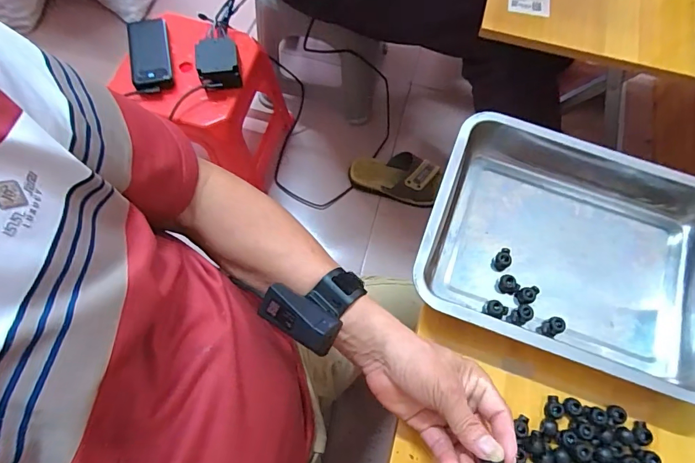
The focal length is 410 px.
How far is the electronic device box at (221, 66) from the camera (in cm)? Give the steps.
Endpoints: (221, 34), (221, 90)
Physical size: about 10.4 cm
Size in pixels = 90 - 34 = 56 px
Distance from the camera = focal length * physical size / size in pixels = 410 * 10.4 / 56 = 76.1 cm
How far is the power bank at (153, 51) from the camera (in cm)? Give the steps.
Endpoints: (145, 20), (153, 93)
Physical size: about 14.0 cm
Size in pixels = sqrt((153 - 145)^2 + (93 - 20)^2) = 73 px
Distance from the camera = focal length * physical size / size in pixels = 410 * 14.0 / 73 = 78.6 cm
